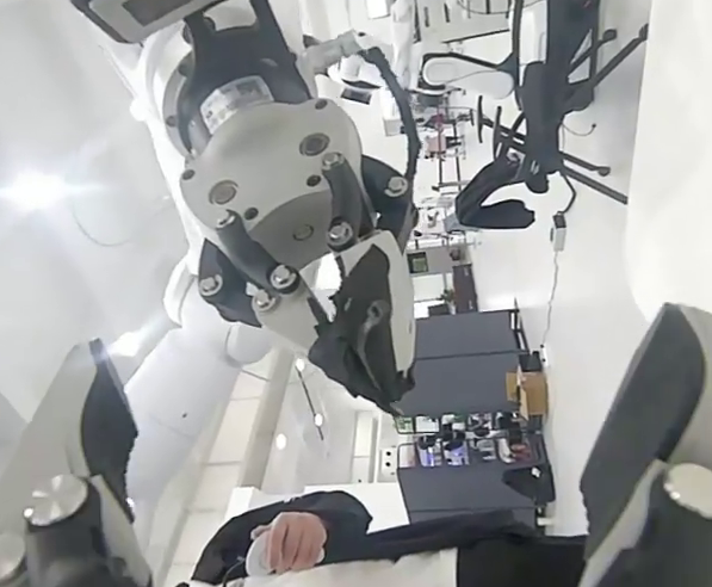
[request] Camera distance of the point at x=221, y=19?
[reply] The point at x=221, y=19 sits about 20.1 cm away.
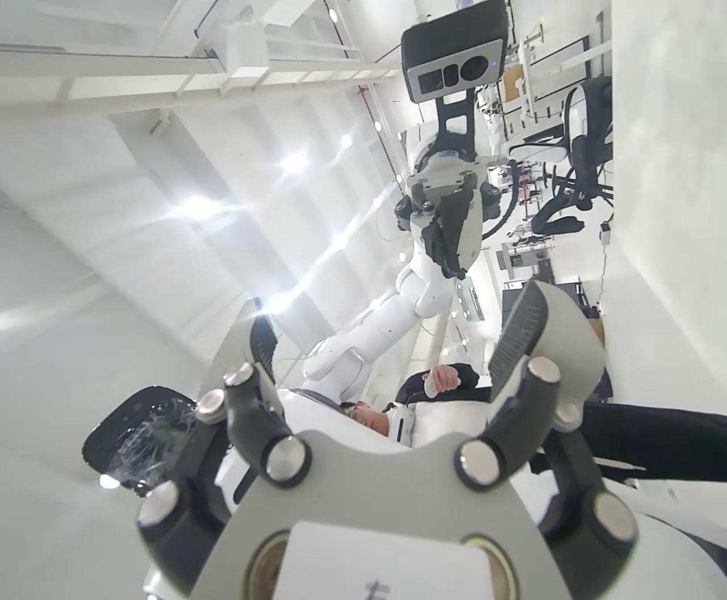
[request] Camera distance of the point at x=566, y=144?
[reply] The point at x=566, y=144 sits about 229.7 cm away.
